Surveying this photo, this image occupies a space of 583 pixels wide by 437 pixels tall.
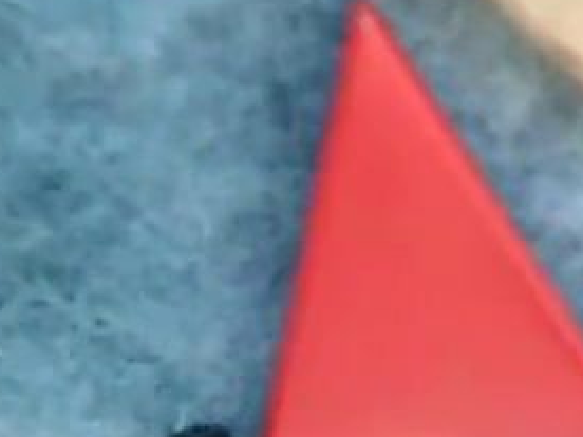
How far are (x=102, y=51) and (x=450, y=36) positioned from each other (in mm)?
34

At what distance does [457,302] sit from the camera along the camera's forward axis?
0.098m

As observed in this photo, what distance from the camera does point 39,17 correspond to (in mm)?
94

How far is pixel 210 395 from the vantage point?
0.112m

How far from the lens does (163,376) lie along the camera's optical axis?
111mm

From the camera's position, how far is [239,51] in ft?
0.311

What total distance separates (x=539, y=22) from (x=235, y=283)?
4.3cm

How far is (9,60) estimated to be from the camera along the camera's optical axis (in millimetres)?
96

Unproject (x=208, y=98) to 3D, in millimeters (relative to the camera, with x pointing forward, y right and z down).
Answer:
(97, -8, -12)

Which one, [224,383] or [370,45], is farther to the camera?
[224,383]

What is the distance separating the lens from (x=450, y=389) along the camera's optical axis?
0.102m

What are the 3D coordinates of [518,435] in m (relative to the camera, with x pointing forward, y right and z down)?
(0.104, 0.025, 0.024)

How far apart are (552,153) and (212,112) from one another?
0.035 m

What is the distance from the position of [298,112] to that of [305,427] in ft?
0.114

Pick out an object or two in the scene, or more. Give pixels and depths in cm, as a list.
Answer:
- red wooden triangle [425,381]: 10.2 cm

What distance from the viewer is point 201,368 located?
11.1cm
